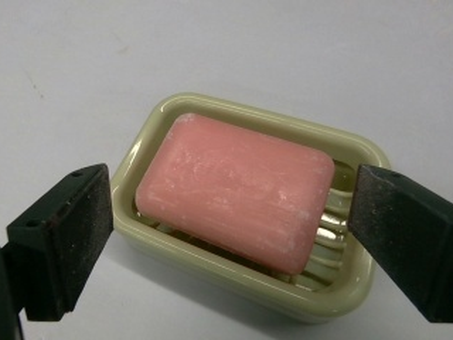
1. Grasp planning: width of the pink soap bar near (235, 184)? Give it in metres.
0.051
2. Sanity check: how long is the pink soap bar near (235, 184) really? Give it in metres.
0.074
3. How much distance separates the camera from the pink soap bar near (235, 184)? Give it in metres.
0.128
